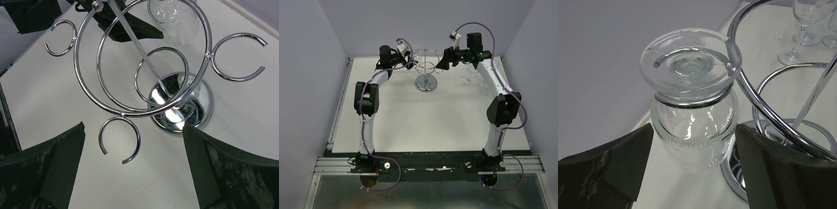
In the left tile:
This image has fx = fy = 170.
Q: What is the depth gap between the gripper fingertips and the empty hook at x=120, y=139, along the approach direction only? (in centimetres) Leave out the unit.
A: 12.7
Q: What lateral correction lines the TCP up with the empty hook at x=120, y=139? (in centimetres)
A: left: 4.4
